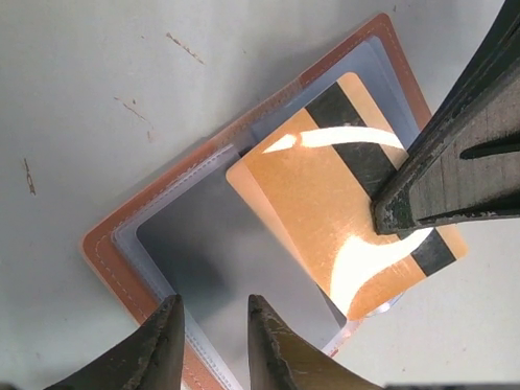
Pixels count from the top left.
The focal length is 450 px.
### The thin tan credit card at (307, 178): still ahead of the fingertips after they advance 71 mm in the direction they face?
No

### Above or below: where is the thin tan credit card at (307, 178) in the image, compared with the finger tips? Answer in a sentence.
The thin tan credit card at (307, 178) appears above the finger tips in the image.

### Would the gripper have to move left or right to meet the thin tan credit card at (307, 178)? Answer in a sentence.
Relative to the end effector, the thin tan credit card at (307, 178) falls on the right.

